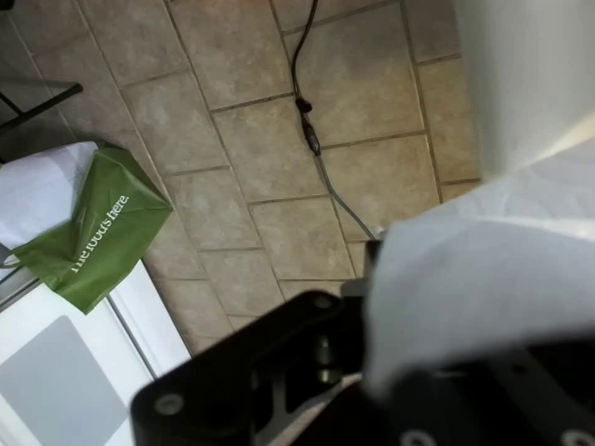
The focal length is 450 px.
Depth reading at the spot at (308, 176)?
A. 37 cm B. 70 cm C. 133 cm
C. 133 cm
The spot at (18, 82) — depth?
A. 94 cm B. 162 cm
B. 162 cm
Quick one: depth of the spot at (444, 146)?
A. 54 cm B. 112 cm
B. 112 cm
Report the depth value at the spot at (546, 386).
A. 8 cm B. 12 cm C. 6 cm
A. 8 cm
